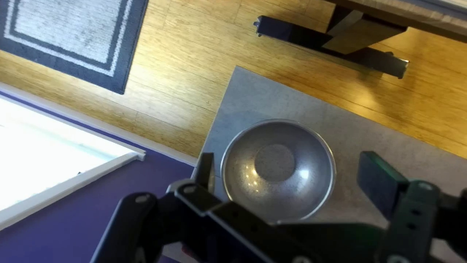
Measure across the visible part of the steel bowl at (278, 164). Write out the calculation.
Actual size ≈ 19.5 cm
Edges: (232, 140), (326, 198)
Size in the image = √((326 − 232)² + (198 − 140)²) = 110 px
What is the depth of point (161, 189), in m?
1.022
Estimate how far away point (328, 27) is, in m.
1.192
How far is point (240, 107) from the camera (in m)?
0.528
